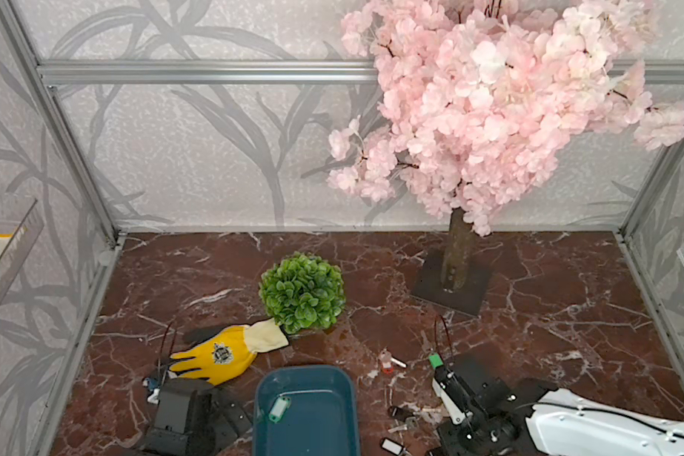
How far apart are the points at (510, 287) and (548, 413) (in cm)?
55.4
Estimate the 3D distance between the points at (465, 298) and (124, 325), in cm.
68.2
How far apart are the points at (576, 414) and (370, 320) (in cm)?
54.1
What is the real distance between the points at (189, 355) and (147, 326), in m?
0.139
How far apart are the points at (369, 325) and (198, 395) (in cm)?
46.9
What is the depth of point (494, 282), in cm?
114.9
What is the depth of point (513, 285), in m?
1.142
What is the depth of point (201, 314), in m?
1.091
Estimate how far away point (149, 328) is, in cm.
107.1
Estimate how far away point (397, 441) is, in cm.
91.8
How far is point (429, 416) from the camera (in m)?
0.948
